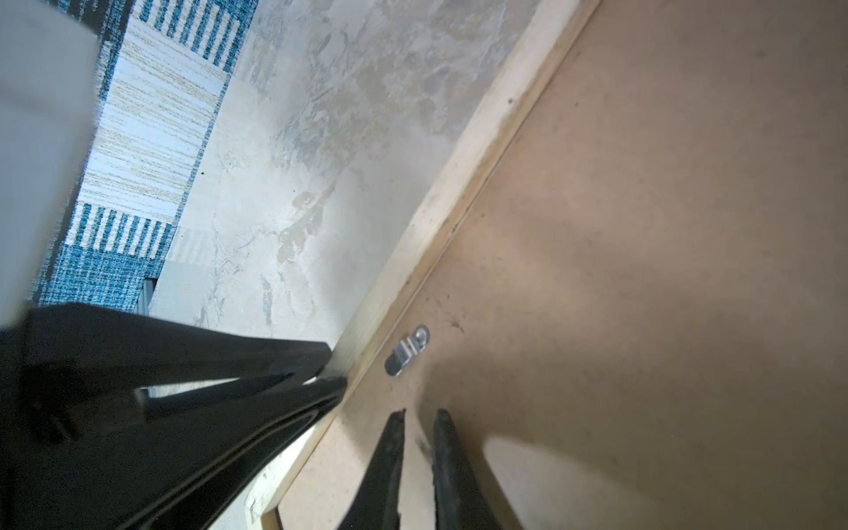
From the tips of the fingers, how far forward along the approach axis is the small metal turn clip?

3.6cm

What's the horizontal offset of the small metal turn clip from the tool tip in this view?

Left by 0.3cm

